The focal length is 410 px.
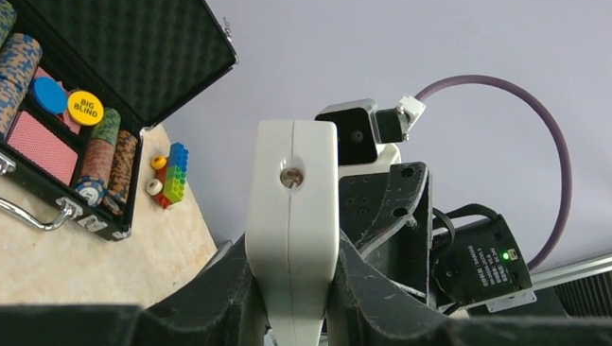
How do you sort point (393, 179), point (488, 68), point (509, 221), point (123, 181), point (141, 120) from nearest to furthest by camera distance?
point (393, 179) → point (123, 181) → point (141, 120) → point (488, 68) → point (509, 221)

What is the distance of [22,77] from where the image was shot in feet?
1.51

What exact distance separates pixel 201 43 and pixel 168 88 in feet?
0.31

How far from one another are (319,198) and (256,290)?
0.106 ft

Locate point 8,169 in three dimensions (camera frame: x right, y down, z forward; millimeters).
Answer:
(-314, -4, 418)

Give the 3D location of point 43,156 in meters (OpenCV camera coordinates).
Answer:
(-0.316, -0.020, 0.480)

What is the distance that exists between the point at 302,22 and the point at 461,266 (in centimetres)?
67.4

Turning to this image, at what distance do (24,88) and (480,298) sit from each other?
0.51m

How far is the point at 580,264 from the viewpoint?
880 mm

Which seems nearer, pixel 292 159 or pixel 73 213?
pixel 292 159

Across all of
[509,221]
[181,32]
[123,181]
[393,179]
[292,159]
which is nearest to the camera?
[292,159]

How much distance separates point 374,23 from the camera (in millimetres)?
824

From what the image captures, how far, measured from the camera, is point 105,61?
61.0 cm

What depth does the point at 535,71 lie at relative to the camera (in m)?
0.81

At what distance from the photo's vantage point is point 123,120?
0.64 metres

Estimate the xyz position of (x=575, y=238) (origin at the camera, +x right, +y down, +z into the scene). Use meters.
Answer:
(0.574, 0.140, 0.877)

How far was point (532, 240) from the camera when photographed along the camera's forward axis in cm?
89.1

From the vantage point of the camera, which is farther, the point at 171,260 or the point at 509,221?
the point at 509,221

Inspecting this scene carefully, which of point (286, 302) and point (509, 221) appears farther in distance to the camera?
point (509, 221)

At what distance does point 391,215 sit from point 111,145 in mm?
485

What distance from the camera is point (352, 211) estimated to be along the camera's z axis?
0.858 ft

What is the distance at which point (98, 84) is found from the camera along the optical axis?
0.61m

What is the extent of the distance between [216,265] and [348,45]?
790 millimetres
